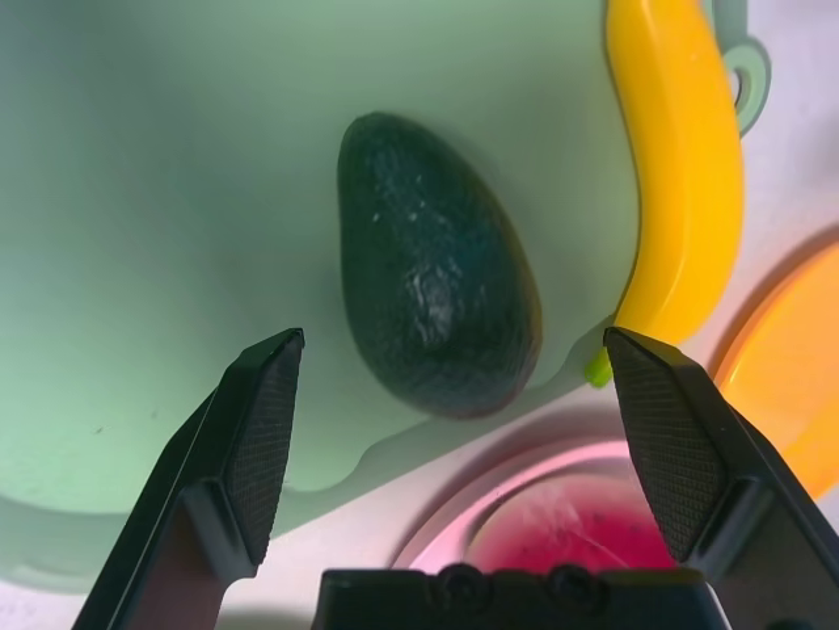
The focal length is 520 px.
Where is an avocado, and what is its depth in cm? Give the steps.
Location: (433, 316)
Edge pixels: (377, 111), (479, 415)
Apparent span = √((479 - 377)² + (415 - 111)²) = 321 px
Physical span ≈ 9.6 cm
Depth = focal length × physical span / apparent span = 520 × 9.6 / 321 = 15.6 cm
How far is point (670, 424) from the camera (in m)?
0.095
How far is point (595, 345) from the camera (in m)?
0.218
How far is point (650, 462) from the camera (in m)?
0.101
